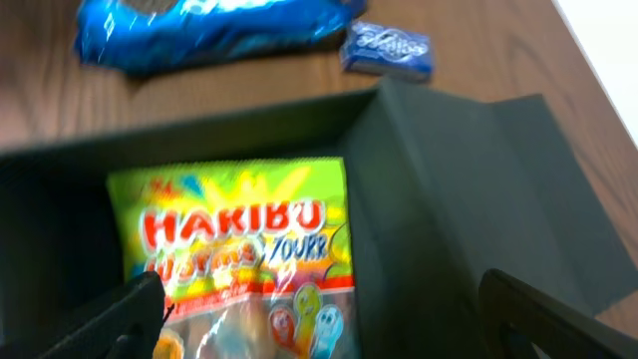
### How far am I from the blue wrapper at <384, 50>, measured at the fingertips?
About 0.227 meters

